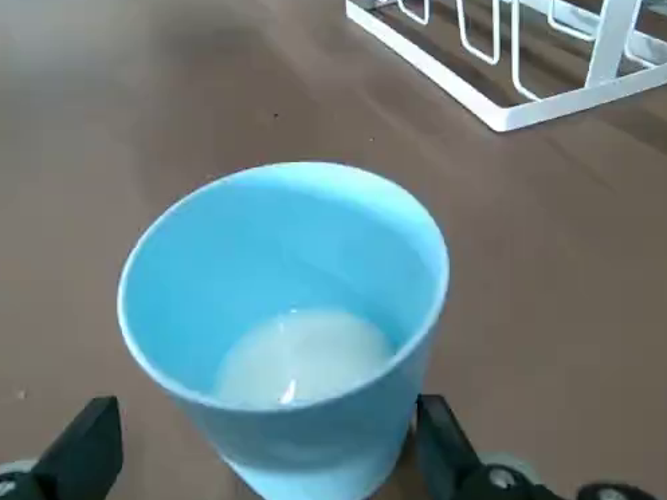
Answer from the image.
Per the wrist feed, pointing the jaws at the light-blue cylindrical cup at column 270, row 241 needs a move up.
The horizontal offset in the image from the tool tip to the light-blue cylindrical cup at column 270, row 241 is 0.1 centimetres to the left.
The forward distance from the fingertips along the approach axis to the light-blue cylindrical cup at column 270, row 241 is 1.1 centimetres.
